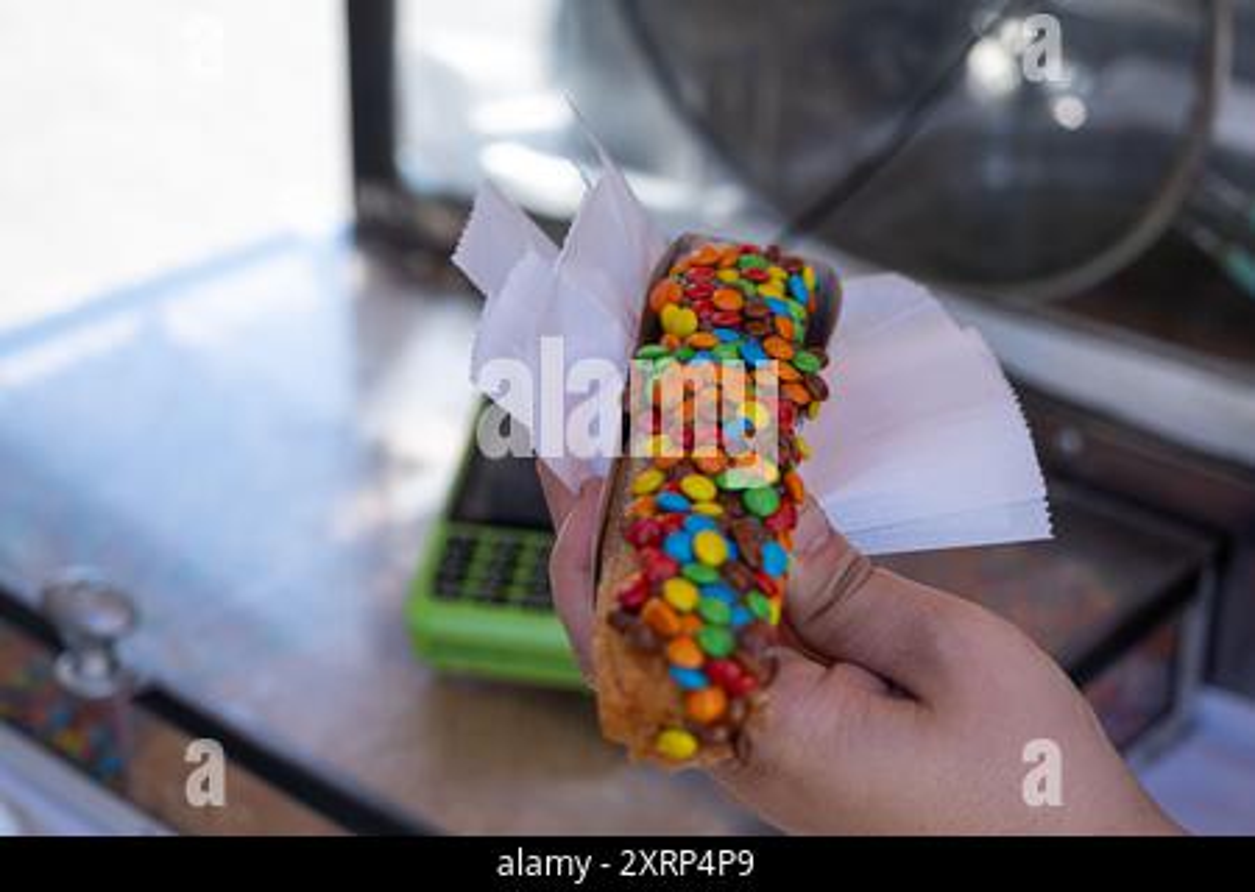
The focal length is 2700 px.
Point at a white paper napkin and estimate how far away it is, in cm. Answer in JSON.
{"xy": [879, 377], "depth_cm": 83.9}
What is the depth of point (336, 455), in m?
1.355
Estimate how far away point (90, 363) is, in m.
1.442
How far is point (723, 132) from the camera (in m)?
1.479
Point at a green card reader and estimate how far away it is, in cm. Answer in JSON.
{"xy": [492, 581], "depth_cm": 113.9}
